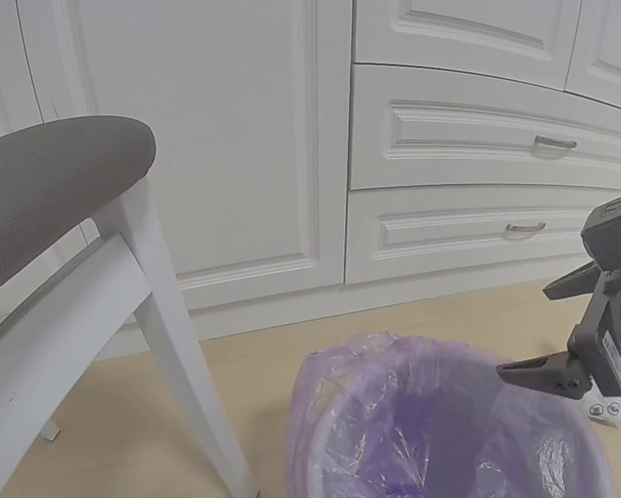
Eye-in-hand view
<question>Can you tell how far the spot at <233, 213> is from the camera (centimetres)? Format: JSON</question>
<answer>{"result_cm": 52.7}</answer>
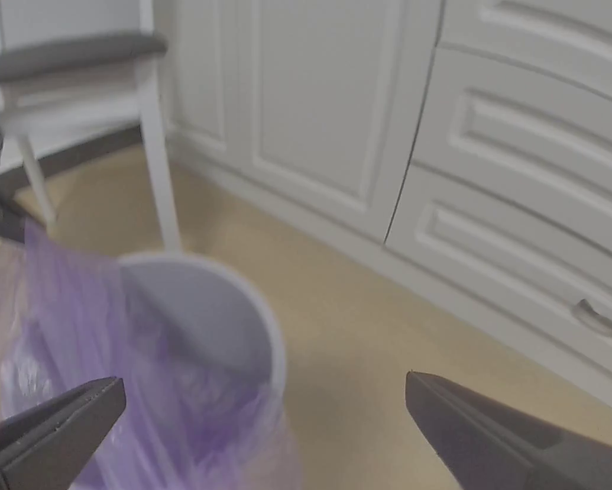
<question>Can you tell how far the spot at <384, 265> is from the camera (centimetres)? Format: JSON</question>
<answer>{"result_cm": 63.3}</answer>
